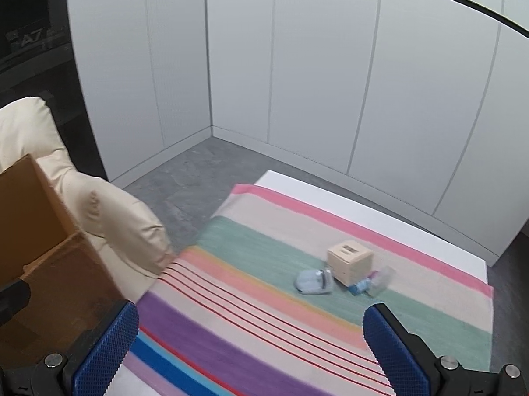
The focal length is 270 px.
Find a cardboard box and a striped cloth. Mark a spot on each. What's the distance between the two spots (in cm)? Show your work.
Cardboard box: pixel (348, 259), depth ~ 35.5 cm
Striped cloth: pixel (278, 369), depth ~ 30.2 cm
Difference across the image ~ 16.8 cm
Depth difference = 35.5 - 30.2 = 5.3 cm
Total distance = sqrt(difference across the image**2 + depth difference**2) = sqrt(16.8**2 + 5.3**2) = 17.6 cm
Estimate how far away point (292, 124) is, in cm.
125.7
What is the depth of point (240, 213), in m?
0.50
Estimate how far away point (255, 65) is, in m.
1.17
